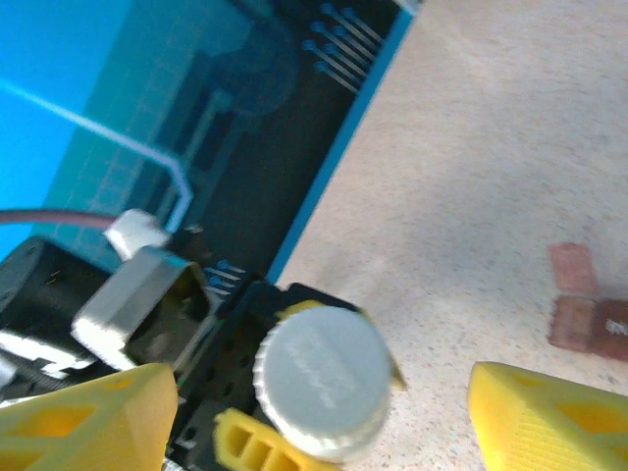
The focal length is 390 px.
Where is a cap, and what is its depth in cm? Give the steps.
Position in the image: (322, 391)
Edge pixels: (274, 327), (378, 431)
Span in pixels = sqrt((378 - 274)^2 + (431 - 327)^2) = 147 px
Actual span ≈ 4.5 cm
Distance from the camera = focal length * actual span / span in pixels = 390 * 4.5 / 147 = 11.9 cm
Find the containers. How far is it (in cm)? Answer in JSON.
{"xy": [587, 312], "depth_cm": 26.8}
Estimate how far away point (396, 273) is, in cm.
47.5
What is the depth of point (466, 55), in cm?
52.7
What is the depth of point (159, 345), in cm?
15.0
